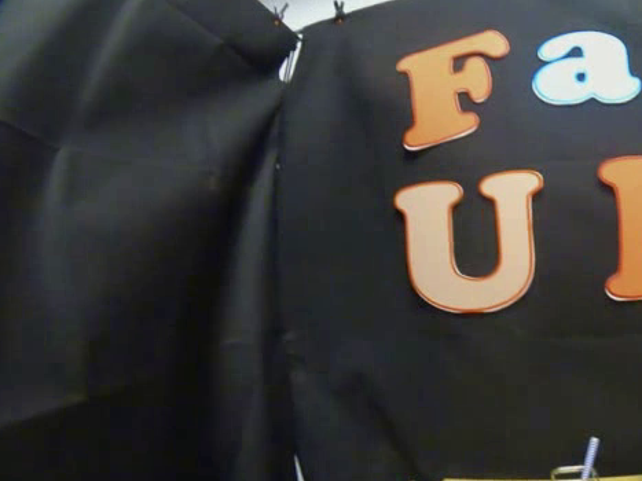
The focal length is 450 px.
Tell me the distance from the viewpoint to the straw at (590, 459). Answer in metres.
The depth is 0.509 metres.

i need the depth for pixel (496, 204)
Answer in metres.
Maybe 0.807 metres.

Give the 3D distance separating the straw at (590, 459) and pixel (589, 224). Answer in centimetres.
Roughly 47.8 centimetres in a straight line.

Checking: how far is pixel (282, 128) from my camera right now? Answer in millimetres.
About 1144 millimetres from the camera.

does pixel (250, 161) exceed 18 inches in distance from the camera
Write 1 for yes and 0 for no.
1

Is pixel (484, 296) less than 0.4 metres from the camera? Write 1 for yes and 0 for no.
0

